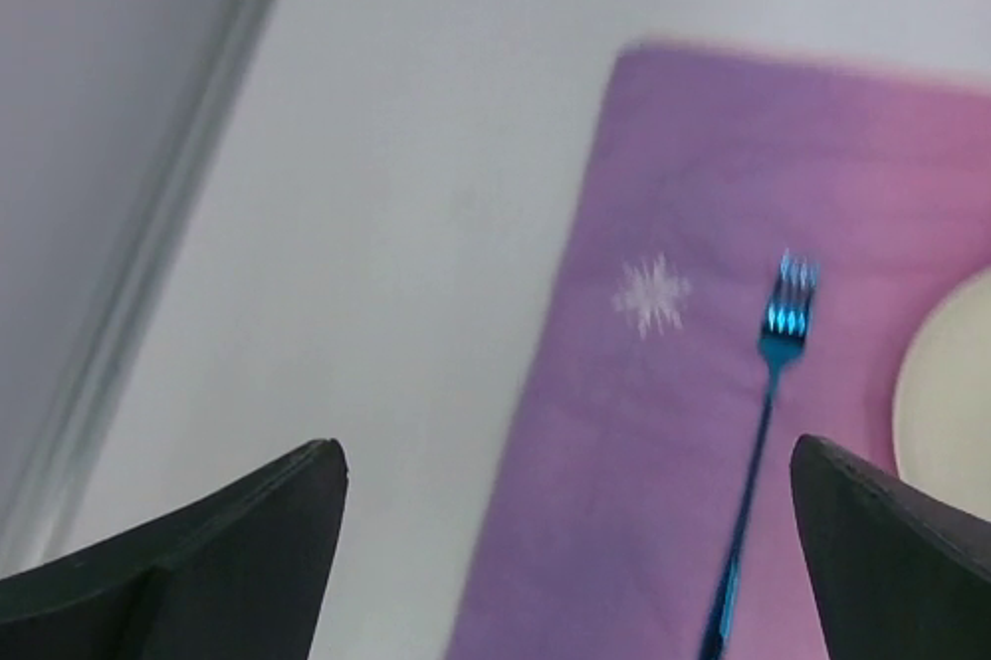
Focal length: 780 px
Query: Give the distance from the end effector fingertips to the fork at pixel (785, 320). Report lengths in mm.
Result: roughly 286 mm
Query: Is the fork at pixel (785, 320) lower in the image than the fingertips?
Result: no
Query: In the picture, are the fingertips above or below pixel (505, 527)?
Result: above
